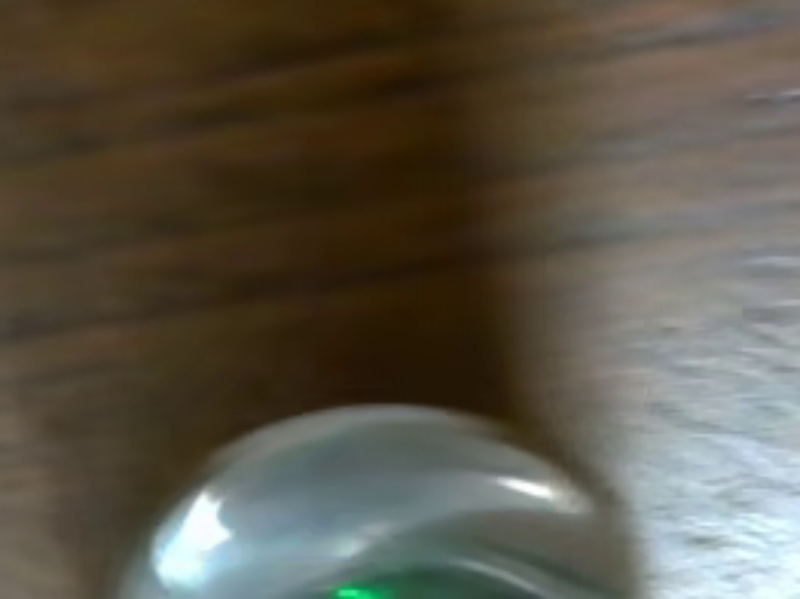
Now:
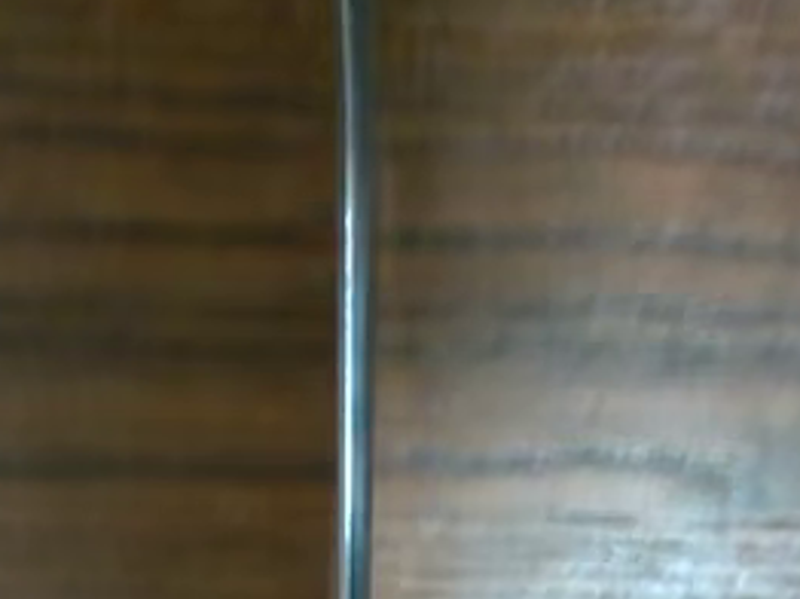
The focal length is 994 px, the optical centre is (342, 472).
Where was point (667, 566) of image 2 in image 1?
out of view
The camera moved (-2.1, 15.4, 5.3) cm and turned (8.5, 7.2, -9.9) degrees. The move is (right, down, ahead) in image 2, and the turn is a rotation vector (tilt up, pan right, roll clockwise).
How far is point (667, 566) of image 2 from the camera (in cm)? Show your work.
Match in image 1: out of view, so can't triangulate
Estimated depth ≈ 8.8 cm
